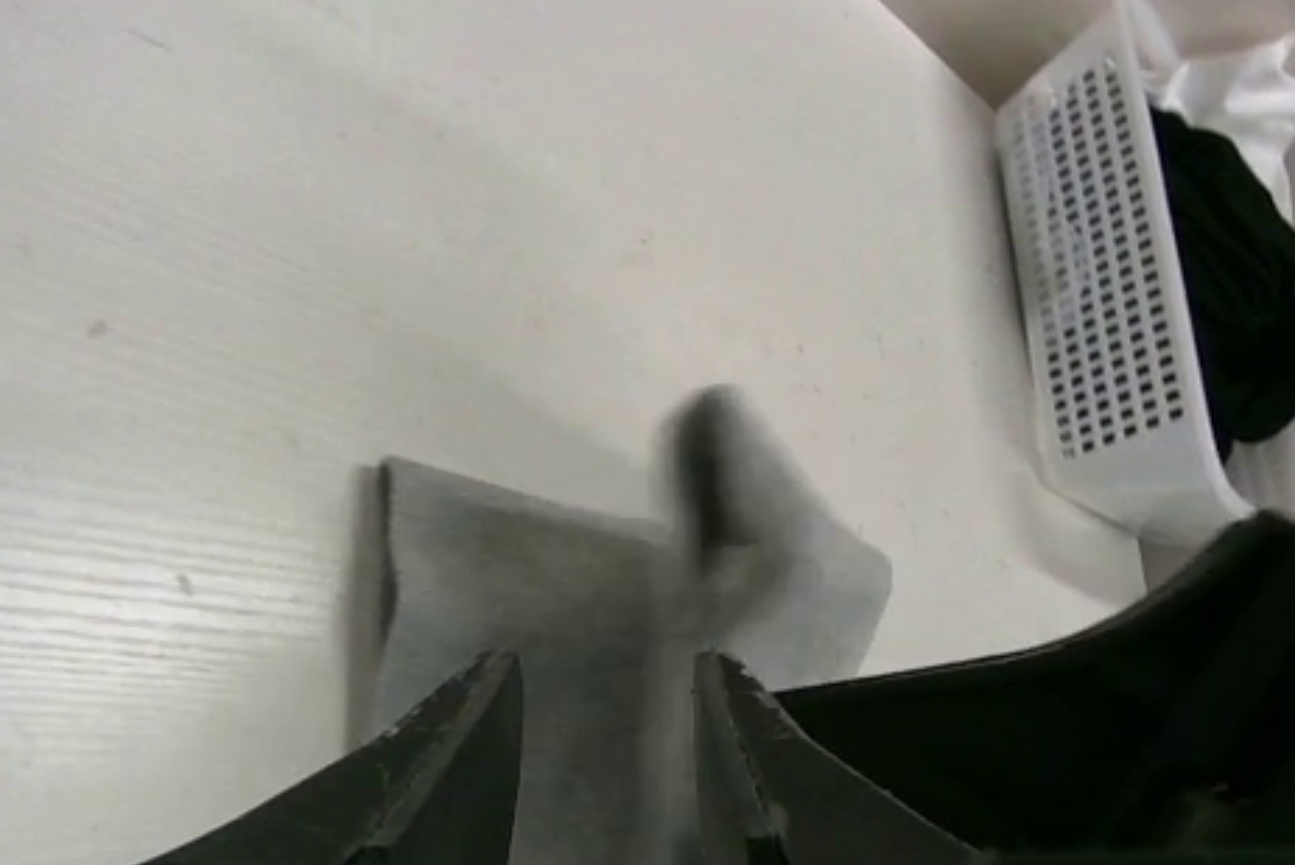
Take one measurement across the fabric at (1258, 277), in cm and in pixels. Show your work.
Real size ≈ 19.0 cm
Edges: (1232, 143), (1287, 423)
Size in pixels = √((1287 - 1232)² + (423 - 143)²) = 285 px
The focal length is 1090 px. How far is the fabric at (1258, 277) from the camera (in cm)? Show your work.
Distance from the camera = focal length · real size / size in pixels = 1090 · 19.0 / 285 = 72.7 cm
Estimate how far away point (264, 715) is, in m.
0.272
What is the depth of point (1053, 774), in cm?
20.6
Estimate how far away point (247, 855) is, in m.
0.080
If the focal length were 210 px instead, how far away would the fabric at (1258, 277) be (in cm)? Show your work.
Distance from the camera = focal length · real size / size in pixels = 210 · 19.0 / 285 = 14.0 cm
